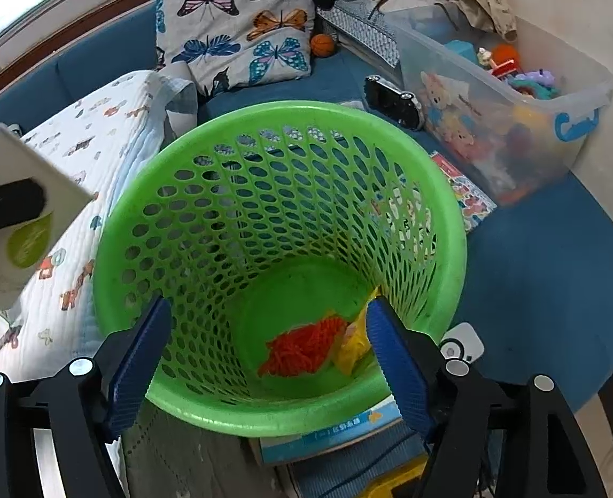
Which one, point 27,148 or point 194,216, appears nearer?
point 27,148

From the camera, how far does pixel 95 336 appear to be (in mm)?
189

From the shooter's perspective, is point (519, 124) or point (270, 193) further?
point (519, 124)

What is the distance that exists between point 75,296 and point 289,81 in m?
0.92

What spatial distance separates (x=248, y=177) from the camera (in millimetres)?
333

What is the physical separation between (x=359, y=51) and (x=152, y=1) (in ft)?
2.82

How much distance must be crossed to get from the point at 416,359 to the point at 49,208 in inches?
6.21

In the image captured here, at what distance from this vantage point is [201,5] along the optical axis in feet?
2.81

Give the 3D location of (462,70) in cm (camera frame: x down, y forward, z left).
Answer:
(-27.6, 43.4, -26.3)

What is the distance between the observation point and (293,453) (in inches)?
12.74

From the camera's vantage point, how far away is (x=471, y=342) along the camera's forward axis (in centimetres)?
41.7

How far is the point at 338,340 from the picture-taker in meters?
0.37

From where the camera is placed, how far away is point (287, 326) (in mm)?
417

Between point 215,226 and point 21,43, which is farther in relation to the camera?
point 21,43

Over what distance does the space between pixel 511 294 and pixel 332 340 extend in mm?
301

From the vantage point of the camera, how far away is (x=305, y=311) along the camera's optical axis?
1.396ft

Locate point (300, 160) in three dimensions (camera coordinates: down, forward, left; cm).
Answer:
(-8.8, 32.0, 0.6)
